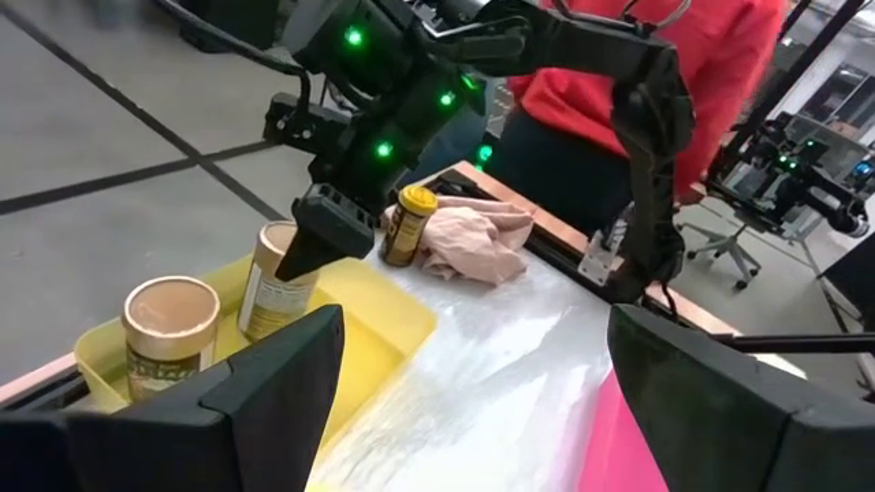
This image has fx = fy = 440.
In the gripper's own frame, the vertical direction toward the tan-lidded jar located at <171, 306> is down.
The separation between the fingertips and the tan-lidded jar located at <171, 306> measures 28 centimeters.
